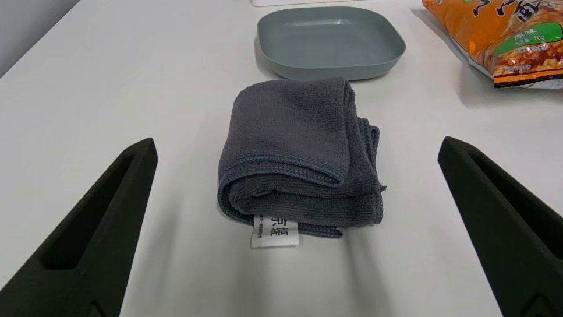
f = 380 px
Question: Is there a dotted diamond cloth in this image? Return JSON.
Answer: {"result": false}

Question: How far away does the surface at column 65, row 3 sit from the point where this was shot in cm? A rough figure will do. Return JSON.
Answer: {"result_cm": 51}

